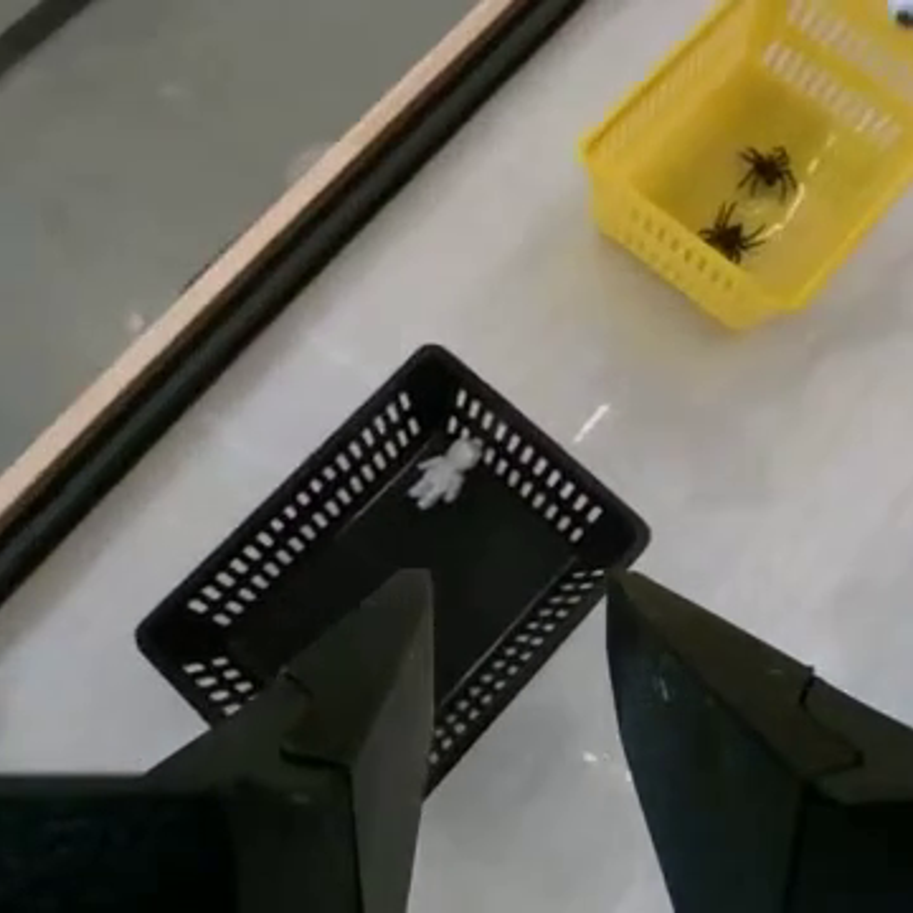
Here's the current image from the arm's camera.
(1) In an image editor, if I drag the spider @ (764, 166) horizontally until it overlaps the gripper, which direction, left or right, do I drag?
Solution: left
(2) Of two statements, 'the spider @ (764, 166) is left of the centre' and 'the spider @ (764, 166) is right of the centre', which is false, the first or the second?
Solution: the first
